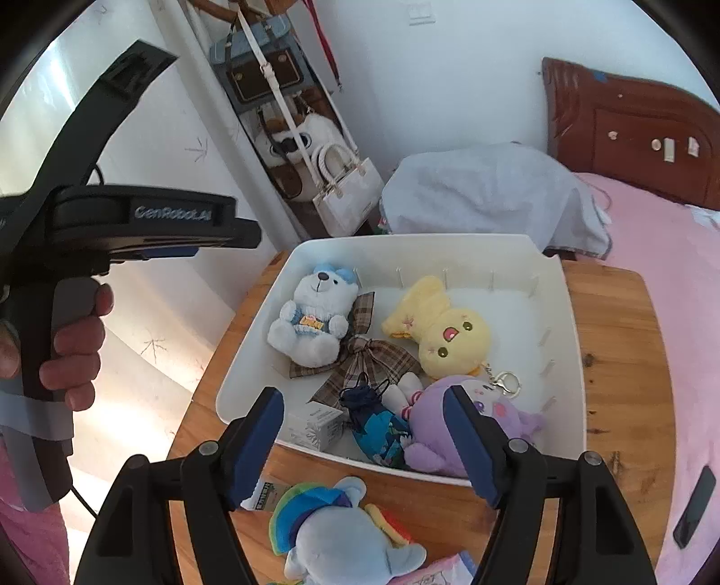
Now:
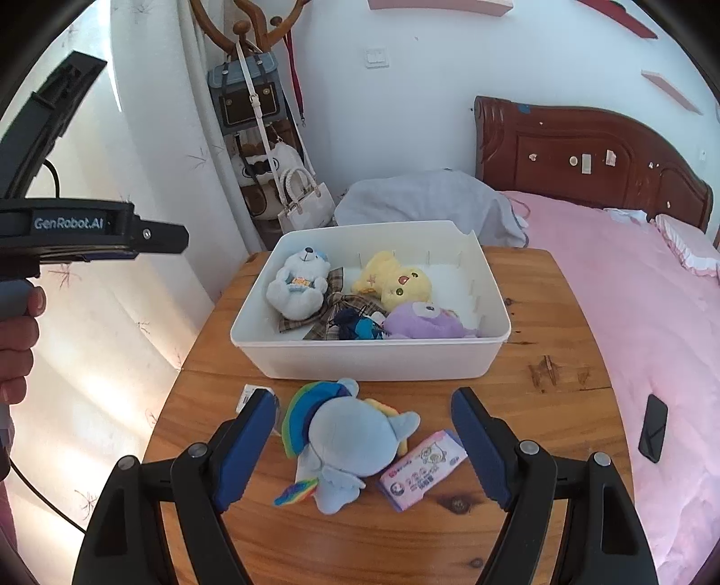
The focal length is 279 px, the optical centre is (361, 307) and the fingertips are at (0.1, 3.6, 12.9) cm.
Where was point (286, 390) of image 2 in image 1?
[285, 467]
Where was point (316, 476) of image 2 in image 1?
[301, 579]
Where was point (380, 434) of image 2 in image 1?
[374, 564]
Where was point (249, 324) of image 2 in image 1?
[246, 377]
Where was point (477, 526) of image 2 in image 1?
out of view
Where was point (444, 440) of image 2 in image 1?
[453, 570]
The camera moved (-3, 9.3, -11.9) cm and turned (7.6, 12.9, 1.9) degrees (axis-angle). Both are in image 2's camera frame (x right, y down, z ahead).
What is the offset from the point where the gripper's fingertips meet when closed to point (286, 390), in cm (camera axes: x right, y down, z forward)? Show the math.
In image 1: (285, 467)
Lens distortion: too large to triangulate
Depth ≈ 32.4 cm
Right of the camera ≈ -9.2 cm
Down from the camera ≈ 10.2 cm
From the fingertips = (right, down, depth) - fingertips = (-9.2, 10.2, 32.4) - (0.1, 3.6, 12.9) = (-9.3, 6.6, 19.5) cm
Would the fingertips close on that exact spot? no
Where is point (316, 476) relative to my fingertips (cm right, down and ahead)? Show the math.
In image 1: (301, 579)
Lens distortion: too large to triangulate
Depth ≈ 21.8 cm
Right of the camera ≈ -4.1 cm
Down from the camera ≈ 15.4 cm
From the fingertips = (right, down, depth) - fingertips = (-4.1, 15.4, 21.8) - (0.1, 3.6, 12.9) = (-4.2, 11.8, 8.9) cm
Would the fingertips close on that exact spot? no
